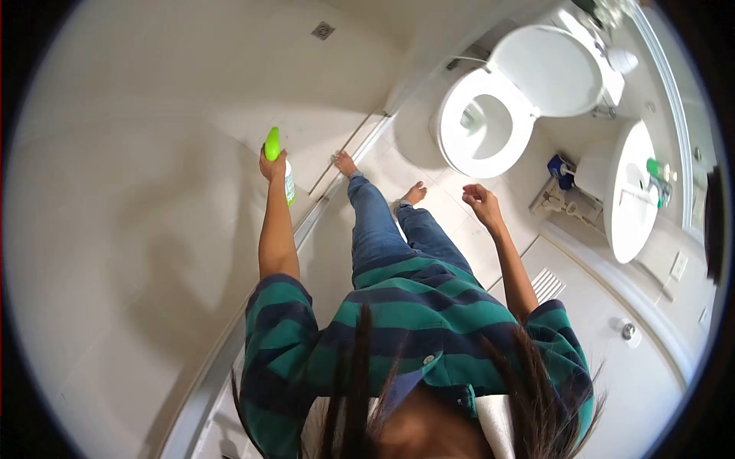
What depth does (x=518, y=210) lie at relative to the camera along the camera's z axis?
1.16 meters

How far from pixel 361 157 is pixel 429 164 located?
0.35m

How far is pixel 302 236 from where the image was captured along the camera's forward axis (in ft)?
2.63

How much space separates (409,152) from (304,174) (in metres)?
0.55

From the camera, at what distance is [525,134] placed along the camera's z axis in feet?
2.24

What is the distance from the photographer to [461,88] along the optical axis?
646mm

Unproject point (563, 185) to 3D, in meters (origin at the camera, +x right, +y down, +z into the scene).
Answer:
(1.207, -0.242, 1.000)

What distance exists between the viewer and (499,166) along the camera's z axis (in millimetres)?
744

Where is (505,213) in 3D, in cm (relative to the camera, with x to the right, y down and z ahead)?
(84.6, -7.2, 119.8)

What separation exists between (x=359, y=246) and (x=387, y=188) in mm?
662

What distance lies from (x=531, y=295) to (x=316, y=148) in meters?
1.09

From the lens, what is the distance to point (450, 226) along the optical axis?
3.979 feet

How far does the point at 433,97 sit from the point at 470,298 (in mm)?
1033

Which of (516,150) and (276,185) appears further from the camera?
(516,150)

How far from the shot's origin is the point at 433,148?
44.01 inches

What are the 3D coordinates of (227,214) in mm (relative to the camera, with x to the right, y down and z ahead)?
(-426, -36, 658)

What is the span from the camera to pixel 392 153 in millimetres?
1145

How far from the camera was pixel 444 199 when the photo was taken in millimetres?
1175

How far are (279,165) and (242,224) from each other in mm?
273
